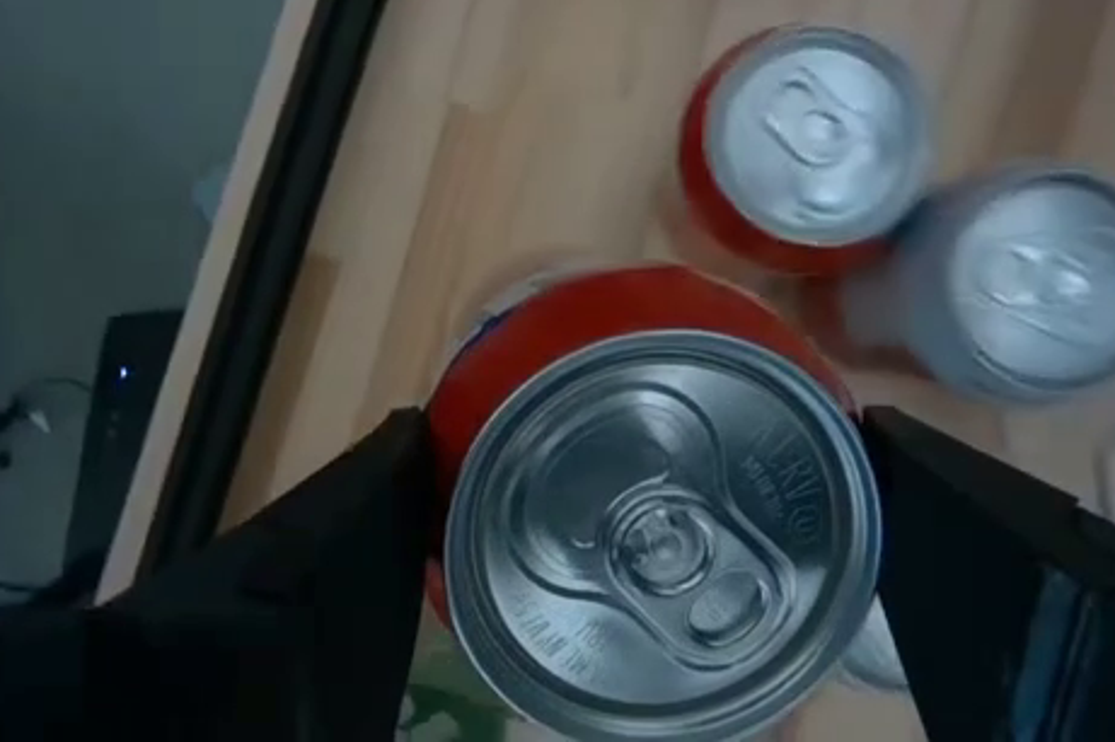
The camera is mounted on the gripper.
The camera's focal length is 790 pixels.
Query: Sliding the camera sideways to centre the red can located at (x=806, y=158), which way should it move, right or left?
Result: right
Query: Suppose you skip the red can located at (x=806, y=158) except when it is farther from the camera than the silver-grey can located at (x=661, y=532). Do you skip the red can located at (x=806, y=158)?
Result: no
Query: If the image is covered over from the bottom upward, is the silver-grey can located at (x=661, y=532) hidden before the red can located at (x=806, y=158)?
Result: yes
